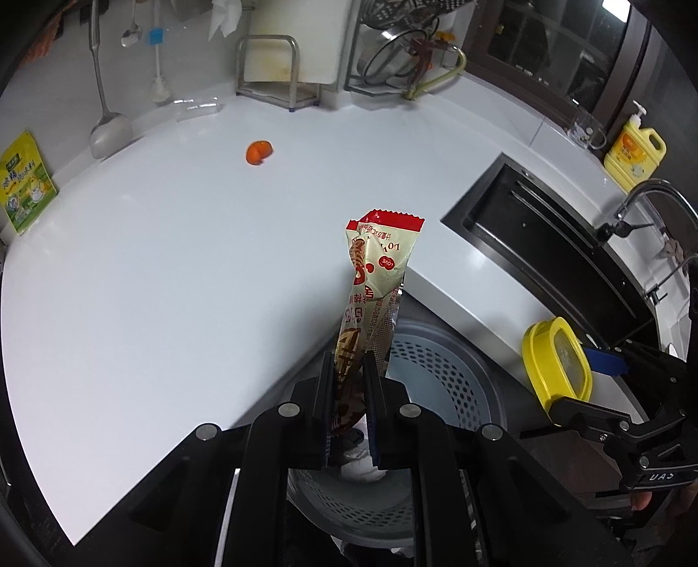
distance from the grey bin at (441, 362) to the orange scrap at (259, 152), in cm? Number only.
37

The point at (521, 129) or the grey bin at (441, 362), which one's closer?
grey bin at (441, 362)

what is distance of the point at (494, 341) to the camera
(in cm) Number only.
25

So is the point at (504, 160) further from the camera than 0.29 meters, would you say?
yes

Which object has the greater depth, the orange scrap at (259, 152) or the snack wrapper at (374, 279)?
orange scrap

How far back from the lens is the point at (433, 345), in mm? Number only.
316

